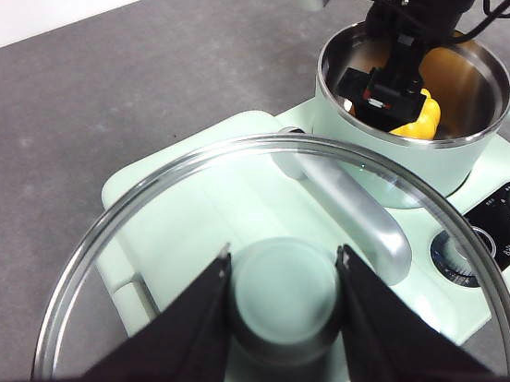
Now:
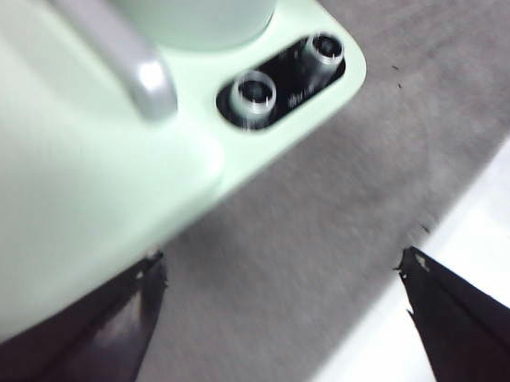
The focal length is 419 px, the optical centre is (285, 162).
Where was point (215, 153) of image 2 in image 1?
[448, 312]
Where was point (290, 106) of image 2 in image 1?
[506, 254]
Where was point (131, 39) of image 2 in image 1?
[374, 211]
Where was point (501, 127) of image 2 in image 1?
out of view
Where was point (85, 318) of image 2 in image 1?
on the gripper
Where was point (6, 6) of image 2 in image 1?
[267, 184]
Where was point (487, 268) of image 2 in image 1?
out of view
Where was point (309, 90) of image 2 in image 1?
out of view
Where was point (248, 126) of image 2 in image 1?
[468, 279]
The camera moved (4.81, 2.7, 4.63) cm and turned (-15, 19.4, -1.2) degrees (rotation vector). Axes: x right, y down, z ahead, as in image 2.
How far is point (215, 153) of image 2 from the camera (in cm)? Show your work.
Same point in image 1: (448, 312)
Lens distortion: small
Without the rotation = (448, 312) rotated by (15, -19.4, 1.2) degrees = (292, 191)
Disparity in x = 292 - 215 = 77 px
Pixels from centre = 292 - 285 = 7 px
Depth = (focal length * move right - pixels from centre * move ahead) / disparity = (419 * 4.81 - 7 * 4.63) / 77 = (2015.39 - 32.41) / 77 = 1982.98 / 77 = 25.8 cm
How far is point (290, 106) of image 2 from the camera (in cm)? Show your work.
Same point in image 1: (506, 254)
Lens distortion: small
Without the rotation = (506, 254) rotated by (15, -19.4, 1.2) degrees = (343, 141)
Disparity in x = 343 - 290 = 53 px
Pixels from centre = 343 - 285 = 58 px
Depth = (focal length * move right - pixels from centre * move ahead) / disparity = (419 * 4.81 - 58 * 4.63) / 53 = (2015.39 - 268.54) / 53 = 1746.85 / 53 = 33.0 cm
